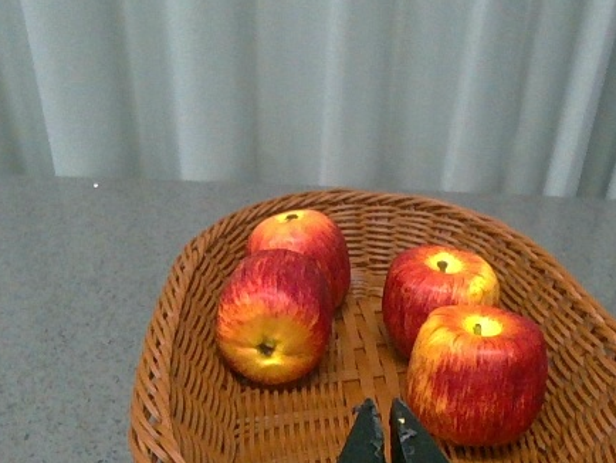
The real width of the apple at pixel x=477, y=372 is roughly 2.6 in.
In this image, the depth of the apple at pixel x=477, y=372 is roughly 10.0 in.
